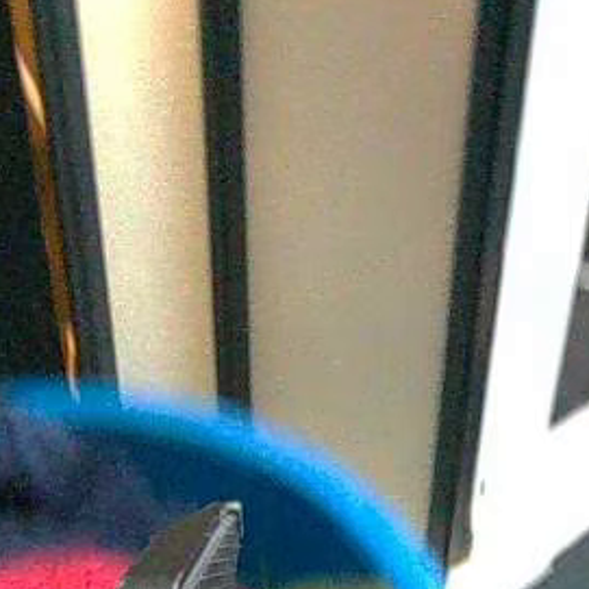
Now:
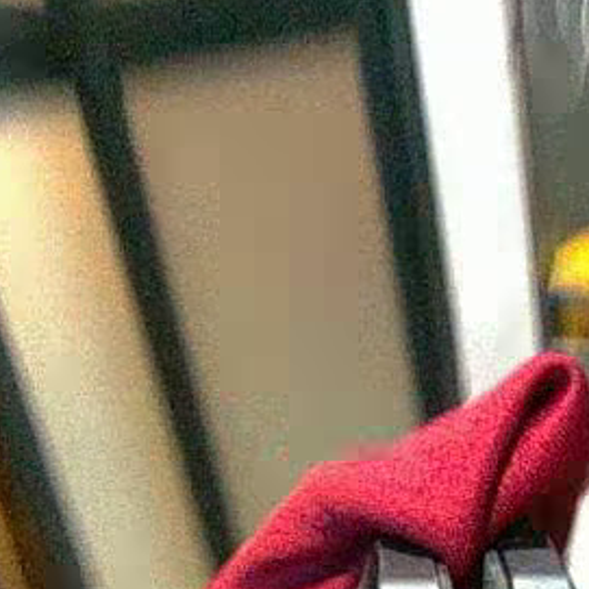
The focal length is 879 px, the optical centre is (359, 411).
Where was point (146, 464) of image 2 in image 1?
[183, 265]
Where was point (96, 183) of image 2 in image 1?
out of view
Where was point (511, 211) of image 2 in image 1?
out of view
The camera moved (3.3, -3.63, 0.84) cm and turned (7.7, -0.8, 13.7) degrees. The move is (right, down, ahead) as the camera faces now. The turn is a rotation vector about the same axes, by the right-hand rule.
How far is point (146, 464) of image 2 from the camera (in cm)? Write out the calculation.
In image 1: (183, 265)
Lens distortion: small
Without the rotation = (183, 265) rotated by (-7.7, 0.8, -13.7) degrees = (182, 427)
Disparity in y = 427 − 464 = -37 px
Pixels from centre = 427 − 411 = 16 px
Depth = (focal length × move down − pixels from centre × move ahead) / disparity = (879 × (-3.63) − 16 × 0.84) / (-37) = (-3190.77 − 13.44) / (-37) = -3204.21 / (-37) = 86.6 cm
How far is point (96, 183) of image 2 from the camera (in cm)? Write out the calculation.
In image 1: out of view, so can't triangulate
Estimated depth ≈ 83.4 cm
